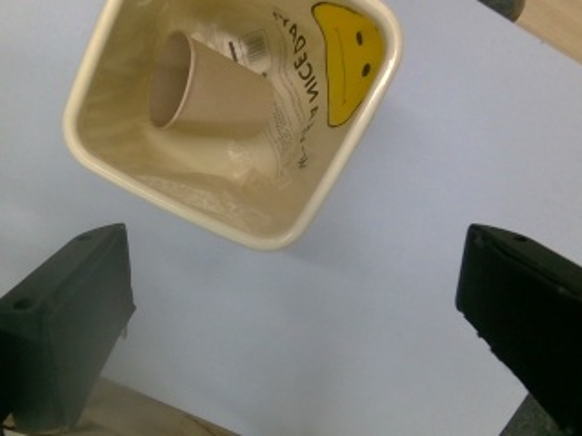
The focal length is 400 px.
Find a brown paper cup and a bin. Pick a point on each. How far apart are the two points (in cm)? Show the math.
Brown paper cup: pixel (210, 88), depth ≈ 28.1 cm
Bin: pixel (99, 137), depth ≈ 25.6 cm
Offset across the image ≈ 8.0 cm
Depth offset = 28.1 - 25.6 = 2.5 cm
Straight-line distance = sqrt(offset across the image^2 + depth offset^2) = sqrt(8.0^2 + 2.5^2) = 8.4 cm
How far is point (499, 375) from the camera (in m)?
0.43
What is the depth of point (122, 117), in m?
0.30
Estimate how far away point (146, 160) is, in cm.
29.9
